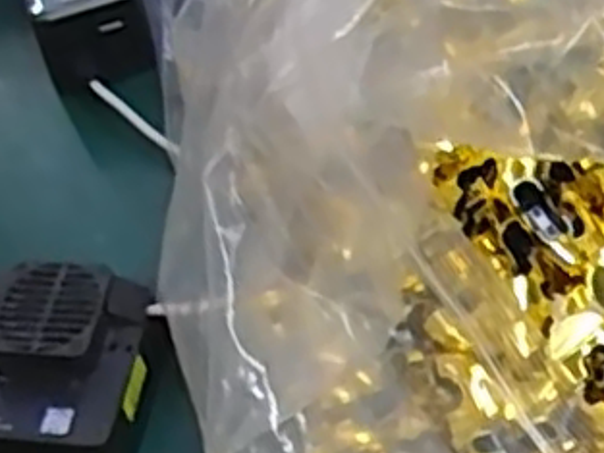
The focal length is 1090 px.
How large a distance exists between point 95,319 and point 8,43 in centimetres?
23.4

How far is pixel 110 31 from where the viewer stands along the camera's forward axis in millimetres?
530

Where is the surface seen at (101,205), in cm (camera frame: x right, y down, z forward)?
(-9.1, -1.0, 50.1)

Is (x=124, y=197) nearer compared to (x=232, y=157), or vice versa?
(x=232, y=157)

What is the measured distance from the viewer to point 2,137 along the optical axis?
54.6 centimetres

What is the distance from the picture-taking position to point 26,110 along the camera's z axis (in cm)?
55.2

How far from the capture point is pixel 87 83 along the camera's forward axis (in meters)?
0.52

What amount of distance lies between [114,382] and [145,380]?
0.02 metres

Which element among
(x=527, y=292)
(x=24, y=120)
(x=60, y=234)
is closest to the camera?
(x=527, y=292)

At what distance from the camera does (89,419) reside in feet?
1.28

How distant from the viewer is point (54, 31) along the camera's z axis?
523 millimetres

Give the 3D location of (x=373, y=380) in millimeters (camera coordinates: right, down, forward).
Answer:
(26, 55, 391)

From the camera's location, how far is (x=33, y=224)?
1.645 feet

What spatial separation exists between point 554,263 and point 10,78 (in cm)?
31.4

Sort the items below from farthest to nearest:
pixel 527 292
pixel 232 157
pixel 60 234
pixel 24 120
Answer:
pixel 24 120 → pixel 60 234 → pixel 527 292 → pixel 232 157

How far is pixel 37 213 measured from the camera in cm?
50.7

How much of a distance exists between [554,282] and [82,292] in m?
0.17

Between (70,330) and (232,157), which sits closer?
(232,157)

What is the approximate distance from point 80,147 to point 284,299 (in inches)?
6.40

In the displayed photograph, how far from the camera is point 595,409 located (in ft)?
1.17

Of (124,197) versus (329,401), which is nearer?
(329,401)

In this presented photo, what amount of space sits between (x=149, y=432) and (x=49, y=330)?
2.08 inches

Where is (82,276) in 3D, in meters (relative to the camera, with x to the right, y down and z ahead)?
(-0.081, 0.018, 0.412)
